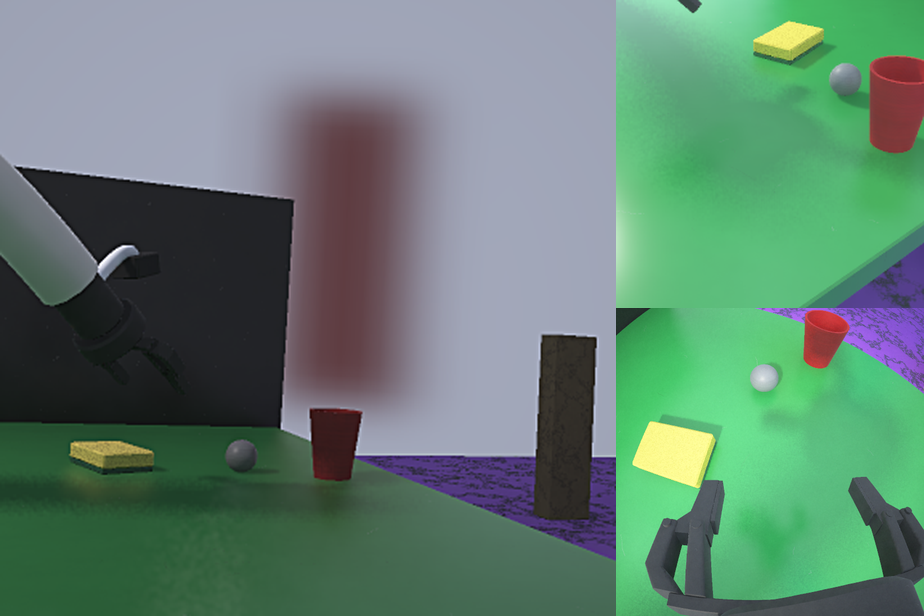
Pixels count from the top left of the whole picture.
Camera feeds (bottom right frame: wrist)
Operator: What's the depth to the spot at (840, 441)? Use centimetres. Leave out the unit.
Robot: 24.6
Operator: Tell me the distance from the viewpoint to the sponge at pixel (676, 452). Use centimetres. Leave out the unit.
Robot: 20.7
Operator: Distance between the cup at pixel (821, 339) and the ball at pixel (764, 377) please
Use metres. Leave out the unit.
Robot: 0.101
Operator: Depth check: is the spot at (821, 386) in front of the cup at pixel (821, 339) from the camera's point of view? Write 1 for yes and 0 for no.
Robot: 0
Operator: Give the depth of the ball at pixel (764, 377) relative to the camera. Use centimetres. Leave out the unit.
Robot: 22.9
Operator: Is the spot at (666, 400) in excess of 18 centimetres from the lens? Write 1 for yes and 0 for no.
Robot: 1
